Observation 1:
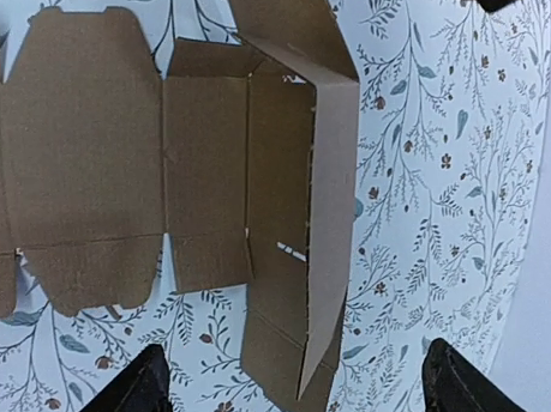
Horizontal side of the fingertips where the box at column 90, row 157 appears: left
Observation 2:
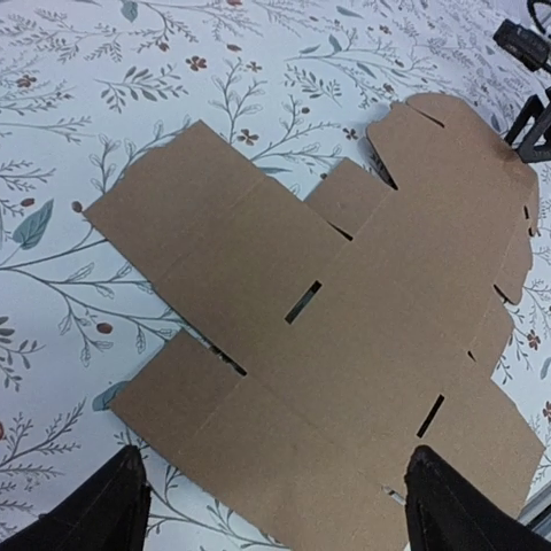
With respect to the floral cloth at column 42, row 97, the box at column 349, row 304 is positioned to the right in the frame.
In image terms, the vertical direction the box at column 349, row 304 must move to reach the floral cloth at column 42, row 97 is up.
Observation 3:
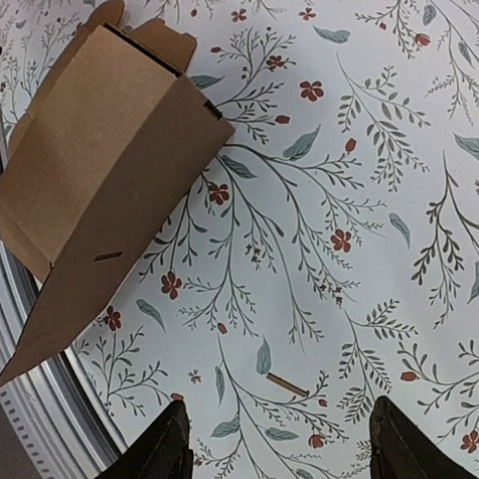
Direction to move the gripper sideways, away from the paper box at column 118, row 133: right.
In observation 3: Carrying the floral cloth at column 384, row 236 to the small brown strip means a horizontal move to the left in the frame.
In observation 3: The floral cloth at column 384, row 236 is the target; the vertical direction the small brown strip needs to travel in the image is up.
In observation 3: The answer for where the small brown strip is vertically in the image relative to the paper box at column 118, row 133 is down.
